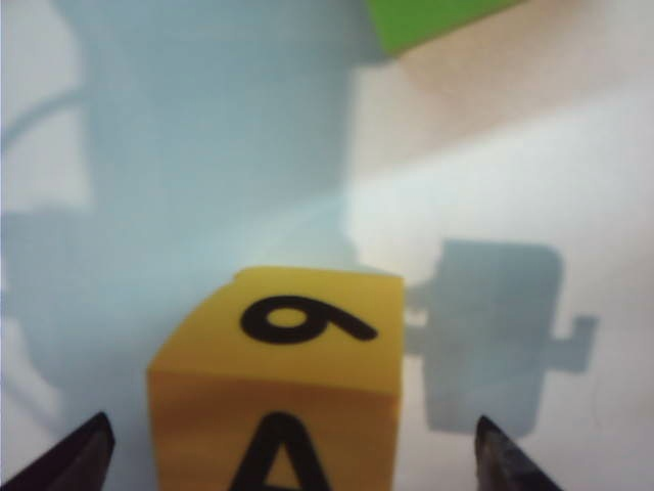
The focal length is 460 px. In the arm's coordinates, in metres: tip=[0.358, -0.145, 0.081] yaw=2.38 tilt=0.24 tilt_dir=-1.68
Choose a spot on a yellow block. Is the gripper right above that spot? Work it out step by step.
Yellow block: pixel (277, 380)
Spot straight below the gripper: (290, 432)
Offset right in the picture ~ -0.001 m
Offset up in the picture ~ 0.017 m
Picture right, in the arm's axes = (cos(yaw), sin(yaw)) = (cos(2.38), sin(2.38)) = (-0.724, 0.690)
Picture up, in the arm's axes = (-sin(yaw), cos(yaw)) = (-0.690, -0.724)
Move = offset right * picture right + offset up * picture up = -0.001 * (-0.724, 0.690) + 0.017 * (-0.690, -0.724) = (-0.011, -0.013) m
Goal = tip + move = (0.358, -0.145) + (-0.011, -0.013) = (0.347, -0.158) m
Distance to move = sqrt((-0.011)**2 + (-0.013)**2) = 0.017 m
Lined up (within 0.02 m)? 0.017 < 0.02, so yes
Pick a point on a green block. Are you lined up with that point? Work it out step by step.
Green block: pixel (429, 20)
Spot straight below the gripper: (290, 432)
Offset right in the picture ~ 0.021 m
Offset up in the picture ~ 0.075 m
Picture right, in the arm's axes = (cos(yaw), sin(yaw)) = (cos(2.38), sin(2.38)) = (-0.724, 0.690)
Picture up, in the arm's axes = (-sin(yaw), cos(yaw)) = (-0.690, -0.724)
Move = offset right * picture right + offset up * picture up = 0.021 * (-0.724, 0.690) + 0.075 * (-0.690, -0.724) = (-0.067, -0.040) m
Goal = tip + move = (0.358, -0.145) + (-0.067, -0.040) = (0.291, -0.185) m
Distance to move = sqrt((-0.067)**2 + (-0.040)**2) = 0.078 m
Lined up (within 0.02 m)? 0.078 >= 0.02, so no
